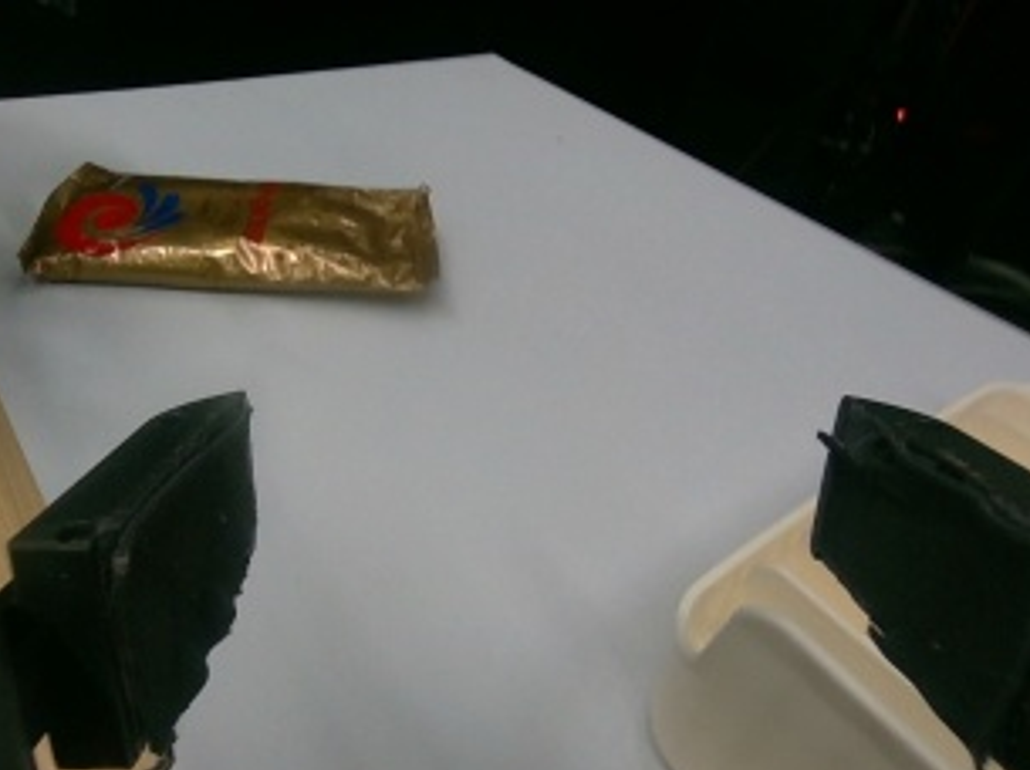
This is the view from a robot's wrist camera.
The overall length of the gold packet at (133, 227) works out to 196mm.
